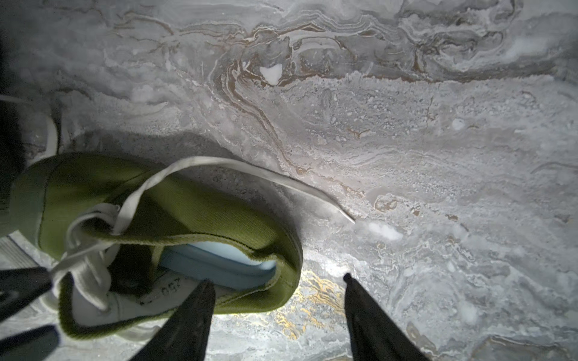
Horizontally speaking, is the olive canvas shoe at (187, 212) right of the tool tip? True or false?
=> False.
How far should the end effector advance along its axis to be level with the olive canvas shoe at (187, 212)?
=> 67 mm.
